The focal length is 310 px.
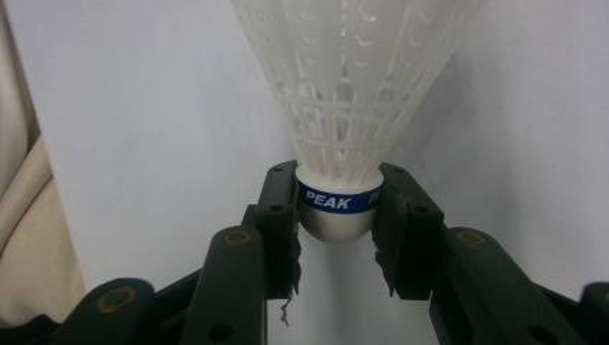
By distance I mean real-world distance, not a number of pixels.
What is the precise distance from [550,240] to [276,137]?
0.119 metres

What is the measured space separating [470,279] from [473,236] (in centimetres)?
1.6

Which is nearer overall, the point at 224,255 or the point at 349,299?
the point at 224,255

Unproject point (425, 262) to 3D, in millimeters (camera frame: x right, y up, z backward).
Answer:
(27, -20, -70)

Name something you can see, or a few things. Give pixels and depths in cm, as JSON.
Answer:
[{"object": "white worktop", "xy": [144, 108], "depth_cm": 12.5}, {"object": "shuttlecock", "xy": [345, 108], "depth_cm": 5.9}]

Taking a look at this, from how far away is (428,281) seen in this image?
0.234 ft

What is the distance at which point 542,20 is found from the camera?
11.7cm

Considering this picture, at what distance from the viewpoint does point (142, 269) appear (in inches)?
5.20

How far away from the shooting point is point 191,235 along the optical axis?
0.130 m

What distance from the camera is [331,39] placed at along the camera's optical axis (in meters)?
0.051

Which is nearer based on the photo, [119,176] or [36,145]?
[119,176]

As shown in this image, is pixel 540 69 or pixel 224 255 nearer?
pixel 224 255

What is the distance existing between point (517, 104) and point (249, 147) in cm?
10.7

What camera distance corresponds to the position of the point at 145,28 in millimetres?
122

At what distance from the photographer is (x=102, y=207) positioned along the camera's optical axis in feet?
0.426

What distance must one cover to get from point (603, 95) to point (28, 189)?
28.6 cm

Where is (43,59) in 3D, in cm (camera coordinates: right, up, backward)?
(-10.4, 4.5, -12.4)

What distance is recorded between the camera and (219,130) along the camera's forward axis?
125 mm
